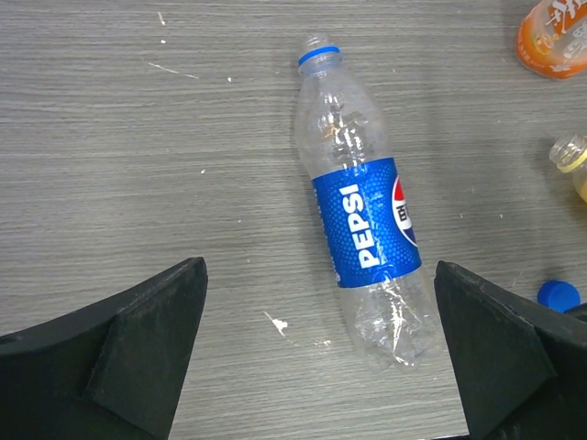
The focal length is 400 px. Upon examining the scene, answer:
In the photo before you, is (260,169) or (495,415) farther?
(260,169)

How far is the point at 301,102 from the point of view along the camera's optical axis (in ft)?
0.896

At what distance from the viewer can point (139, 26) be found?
30.3cm

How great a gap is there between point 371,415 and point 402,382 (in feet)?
0.111

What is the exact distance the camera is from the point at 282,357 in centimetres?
29.7

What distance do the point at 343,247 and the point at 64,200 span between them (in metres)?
0.201

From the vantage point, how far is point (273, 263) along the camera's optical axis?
299 millimetres

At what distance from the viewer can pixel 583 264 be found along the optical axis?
0.310m

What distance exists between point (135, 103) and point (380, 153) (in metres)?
0.182

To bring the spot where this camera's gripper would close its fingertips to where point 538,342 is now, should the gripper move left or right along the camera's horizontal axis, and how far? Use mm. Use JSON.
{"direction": "right", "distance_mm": 40}

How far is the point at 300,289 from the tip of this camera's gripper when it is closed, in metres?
0.154

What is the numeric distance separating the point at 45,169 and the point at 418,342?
0.934ft

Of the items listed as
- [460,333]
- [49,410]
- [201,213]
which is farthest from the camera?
[201,213]

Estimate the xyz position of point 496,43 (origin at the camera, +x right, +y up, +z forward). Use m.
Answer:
(0.169, 0.147, 0.315)

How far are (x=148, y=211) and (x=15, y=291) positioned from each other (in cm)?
10.5

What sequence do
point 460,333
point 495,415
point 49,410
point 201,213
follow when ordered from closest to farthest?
point 49,410 → point 495,415 → point 460,333 → point 201,213

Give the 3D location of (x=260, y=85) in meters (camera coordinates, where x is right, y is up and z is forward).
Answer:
(-0.025, 0.102, 0.305)

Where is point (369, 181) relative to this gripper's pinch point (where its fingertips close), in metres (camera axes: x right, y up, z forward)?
(0.039, 0.043, 0.099)

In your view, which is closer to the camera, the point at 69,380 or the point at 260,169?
the point at 69,380

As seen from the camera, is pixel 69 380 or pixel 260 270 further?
pixel 260 270

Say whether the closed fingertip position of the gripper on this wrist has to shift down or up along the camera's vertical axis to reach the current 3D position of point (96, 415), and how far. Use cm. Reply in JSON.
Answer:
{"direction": "down", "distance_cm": 2.1}

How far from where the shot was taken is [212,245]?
0.977 feet

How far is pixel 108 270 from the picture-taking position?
0.965ft

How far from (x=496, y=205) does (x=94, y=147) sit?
31.1 centimetres

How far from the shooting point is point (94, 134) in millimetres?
298

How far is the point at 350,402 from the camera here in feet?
0.975

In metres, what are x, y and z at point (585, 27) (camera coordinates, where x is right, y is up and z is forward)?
(0.193, 0.128, 0.244)
